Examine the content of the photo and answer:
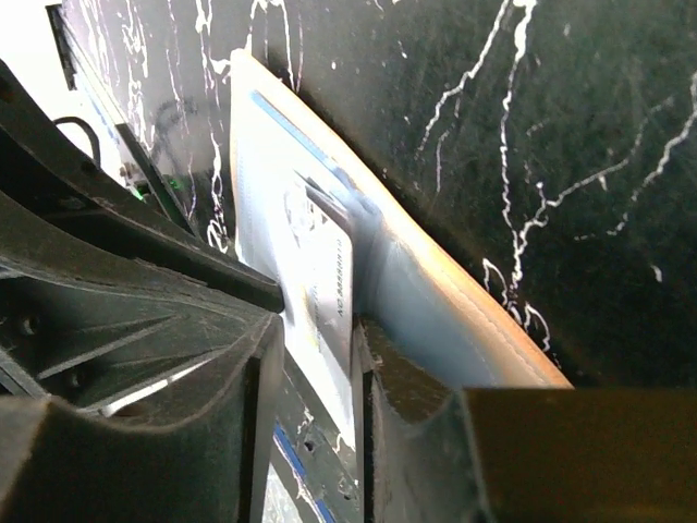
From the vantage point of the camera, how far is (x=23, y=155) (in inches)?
5.46

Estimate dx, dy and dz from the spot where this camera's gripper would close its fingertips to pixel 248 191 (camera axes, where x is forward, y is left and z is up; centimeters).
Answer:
(3.1, 2.7, 4.6)

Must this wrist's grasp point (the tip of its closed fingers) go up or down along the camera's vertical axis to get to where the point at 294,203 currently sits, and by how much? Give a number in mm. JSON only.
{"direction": "up", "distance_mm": 38}

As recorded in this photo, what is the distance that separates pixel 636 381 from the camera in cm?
8.3

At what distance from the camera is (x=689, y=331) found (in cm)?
7.3

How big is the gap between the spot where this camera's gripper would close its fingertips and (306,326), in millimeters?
24

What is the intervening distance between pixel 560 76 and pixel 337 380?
0.12m

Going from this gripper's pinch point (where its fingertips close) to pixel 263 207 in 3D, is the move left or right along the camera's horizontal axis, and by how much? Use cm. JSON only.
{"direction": "left", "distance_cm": 2.0}

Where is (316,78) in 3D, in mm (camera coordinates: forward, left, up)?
(135, 9, 52)

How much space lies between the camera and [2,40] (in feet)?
1.62

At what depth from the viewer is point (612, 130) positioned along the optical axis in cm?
7.3

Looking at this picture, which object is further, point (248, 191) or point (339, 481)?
point (339, 481)

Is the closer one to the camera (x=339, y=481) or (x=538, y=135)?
(x=538, y=135)

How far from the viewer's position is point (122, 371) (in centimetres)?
17.2

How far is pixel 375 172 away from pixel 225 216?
135 mm

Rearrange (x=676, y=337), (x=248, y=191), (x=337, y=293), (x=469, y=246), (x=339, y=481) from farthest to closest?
(x=339, y=481) → (x=248, y=191) → (x=337, y=293) → (x=469, y=246) → (x=676, y=337)

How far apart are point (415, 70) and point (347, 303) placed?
65 mm

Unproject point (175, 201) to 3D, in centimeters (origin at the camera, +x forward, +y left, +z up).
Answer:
(32.3, 11.9, 4.2)

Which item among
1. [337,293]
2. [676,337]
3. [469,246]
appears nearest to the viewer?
[676,337]

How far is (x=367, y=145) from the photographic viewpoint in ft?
0.41

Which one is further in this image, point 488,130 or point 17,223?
point 17,223

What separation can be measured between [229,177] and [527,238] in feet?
0.53

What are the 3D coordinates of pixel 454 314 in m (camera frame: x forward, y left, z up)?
(0.109, -0.024, -0.012)

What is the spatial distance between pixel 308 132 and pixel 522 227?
0.07m

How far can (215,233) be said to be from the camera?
0.27m

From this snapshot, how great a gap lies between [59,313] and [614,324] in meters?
0.16

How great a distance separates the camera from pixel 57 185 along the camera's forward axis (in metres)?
0.15
